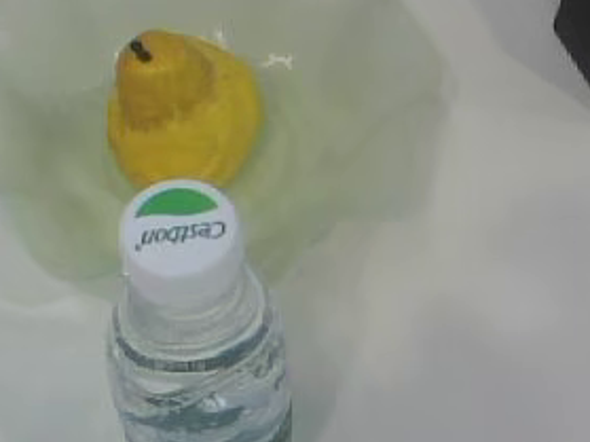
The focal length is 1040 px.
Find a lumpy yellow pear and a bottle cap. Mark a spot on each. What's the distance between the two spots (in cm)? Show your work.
Lumpy yellow pear: pixel (187, 115), depth ≈ 43.6 cm
Bottle cap: pixel (180, 242), depth ≈ 26.3 cm
Gap in the image plane ≈ 5.7 cm
Depth gap = 43.6 - 26.3 = 17.3 cm
Distance = √(gap in the image plane² + depth gap²) = √(5.7² + 17.3²) = 18.2 cm
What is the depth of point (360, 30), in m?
0.49
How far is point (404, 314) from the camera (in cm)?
45.4
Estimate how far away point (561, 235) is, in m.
0.48
